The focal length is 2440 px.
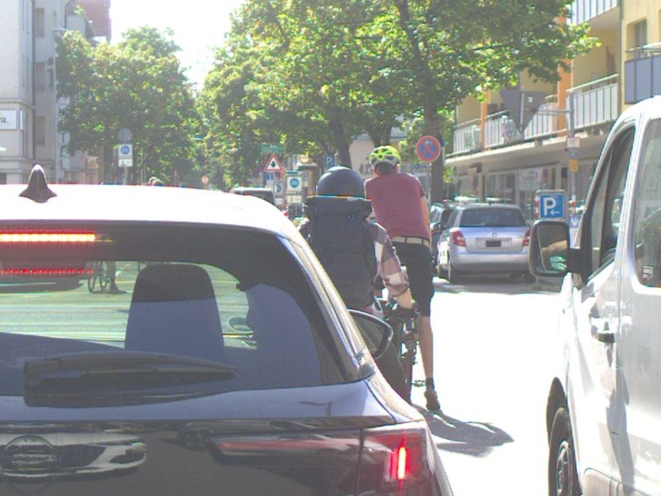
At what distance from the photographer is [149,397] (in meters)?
4.67

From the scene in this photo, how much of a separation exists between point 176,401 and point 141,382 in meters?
0.08

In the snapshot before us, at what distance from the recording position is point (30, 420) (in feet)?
15.1

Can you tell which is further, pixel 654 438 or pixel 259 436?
pixel 654 438

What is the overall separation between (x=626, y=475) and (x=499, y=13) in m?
44.6

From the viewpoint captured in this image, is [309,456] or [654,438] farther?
[654,438]

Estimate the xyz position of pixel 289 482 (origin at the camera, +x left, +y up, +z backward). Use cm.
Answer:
(8, -44, -457)

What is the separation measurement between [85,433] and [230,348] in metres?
0.40

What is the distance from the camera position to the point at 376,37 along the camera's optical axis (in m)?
57.7

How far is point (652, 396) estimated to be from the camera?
29.3 ft

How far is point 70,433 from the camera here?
4.57 meters

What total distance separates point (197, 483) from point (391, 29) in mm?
56245

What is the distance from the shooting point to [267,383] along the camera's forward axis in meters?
4.76

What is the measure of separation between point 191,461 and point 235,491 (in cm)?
17

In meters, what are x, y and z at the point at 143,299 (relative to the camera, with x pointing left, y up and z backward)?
(0.38, -0.10, -4.89)

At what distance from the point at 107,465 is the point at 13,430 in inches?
7.3

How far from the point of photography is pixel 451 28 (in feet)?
181

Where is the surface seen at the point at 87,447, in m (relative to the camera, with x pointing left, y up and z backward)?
(0.45, -0.37, -4.53)

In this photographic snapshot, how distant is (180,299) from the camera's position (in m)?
4.89

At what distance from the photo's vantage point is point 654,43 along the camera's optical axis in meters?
59.4
